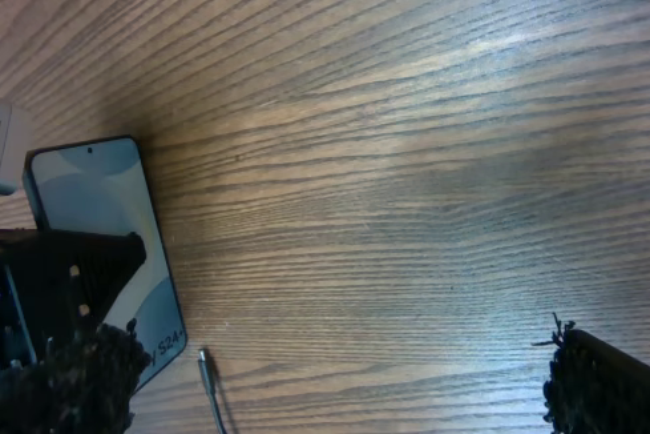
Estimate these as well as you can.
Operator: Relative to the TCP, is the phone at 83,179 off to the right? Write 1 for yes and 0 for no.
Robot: 0
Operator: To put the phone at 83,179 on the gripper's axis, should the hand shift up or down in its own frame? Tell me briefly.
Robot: Go down.
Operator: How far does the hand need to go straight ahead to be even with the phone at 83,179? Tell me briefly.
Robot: I'd say 145 millimetres.
